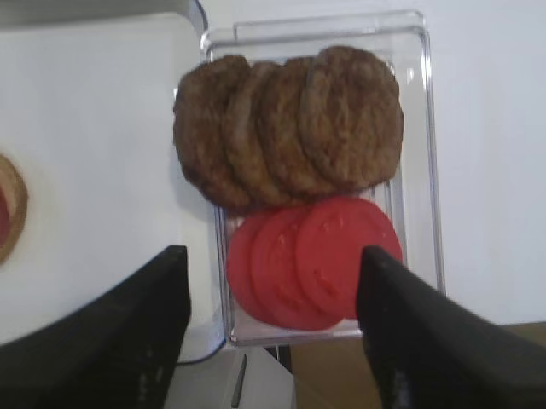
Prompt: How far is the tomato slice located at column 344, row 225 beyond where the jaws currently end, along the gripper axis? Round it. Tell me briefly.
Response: About 5 inches, forward only.

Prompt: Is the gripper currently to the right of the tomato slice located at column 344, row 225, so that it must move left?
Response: No

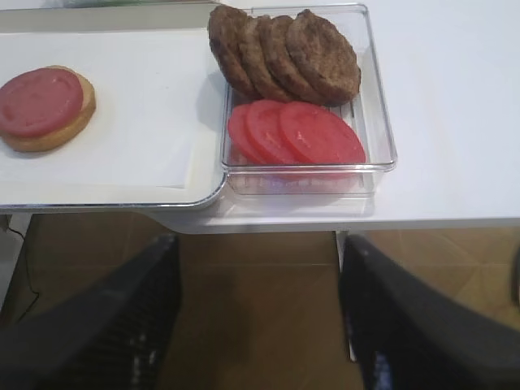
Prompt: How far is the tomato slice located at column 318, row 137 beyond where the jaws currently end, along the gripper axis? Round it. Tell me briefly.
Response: About 8 inches, forward only.

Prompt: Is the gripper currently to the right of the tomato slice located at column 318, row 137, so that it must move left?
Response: No

